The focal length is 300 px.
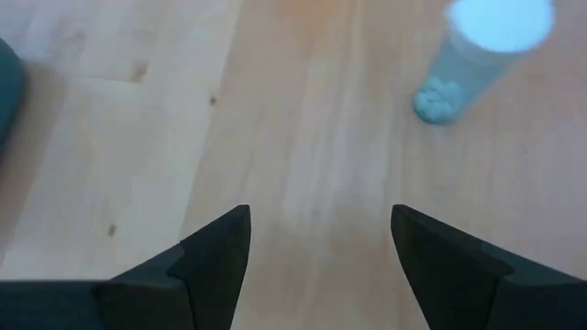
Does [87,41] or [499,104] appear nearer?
[499,104]

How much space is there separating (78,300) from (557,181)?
170 mm

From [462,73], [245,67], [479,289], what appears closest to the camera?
[479,289]

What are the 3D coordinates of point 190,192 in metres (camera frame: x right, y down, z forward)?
(-0.054, 0.012, 0.150)

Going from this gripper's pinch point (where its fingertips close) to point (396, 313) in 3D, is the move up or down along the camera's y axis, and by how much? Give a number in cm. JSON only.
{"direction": "down", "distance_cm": 4.3}

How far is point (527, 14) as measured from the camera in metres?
0.086

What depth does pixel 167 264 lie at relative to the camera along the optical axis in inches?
2.54

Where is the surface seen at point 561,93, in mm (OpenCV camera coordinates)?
(125, -35, 138)

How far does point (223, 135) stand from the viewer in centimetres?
15.5

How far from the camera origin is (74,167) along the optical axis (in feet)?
0.532

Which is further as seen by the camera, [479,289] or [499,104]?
[499,104]

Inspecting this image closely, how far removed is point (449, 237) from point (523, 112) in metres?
0.101

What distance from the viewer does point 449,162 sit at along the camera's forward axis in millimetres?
138

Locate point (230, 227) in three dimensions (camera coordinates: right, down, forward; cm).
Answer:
(-1.9, 1.7, 8.6)

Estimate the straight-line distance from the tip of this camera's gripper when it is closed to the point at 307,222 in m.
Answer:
0.031

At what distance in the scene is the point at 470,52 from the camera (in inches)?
3.47

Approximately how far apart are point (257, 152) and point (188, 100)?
51mm

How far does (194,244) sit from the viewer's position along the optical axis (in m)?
0.075

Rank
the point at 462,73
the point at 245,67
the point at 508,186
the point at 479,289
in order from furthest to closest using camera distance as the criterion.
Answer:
the point at 245,67 > the point at 508,186 > the point at 462,73 > the point at 479,289

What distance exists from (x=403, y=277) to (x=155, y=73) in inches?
6.61

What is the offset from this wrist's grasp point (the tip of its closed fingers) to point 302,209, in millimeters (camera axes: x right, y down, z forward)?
(-7, 1, 32)

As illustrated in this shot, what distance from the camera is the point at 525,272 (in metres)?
0.059

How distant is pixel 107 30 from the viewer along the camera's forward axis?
181 millimetres

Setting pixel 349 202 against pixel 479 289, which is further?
pixel 349 202

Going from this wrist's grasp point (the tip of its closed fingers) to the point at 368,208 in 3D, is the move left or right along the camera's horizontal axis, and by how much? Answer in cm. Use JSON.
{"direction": "right", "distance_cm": 2.3}

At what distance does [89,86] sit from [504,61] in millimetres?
203

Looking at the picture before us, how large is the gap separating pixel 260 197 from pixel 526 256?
119 mm
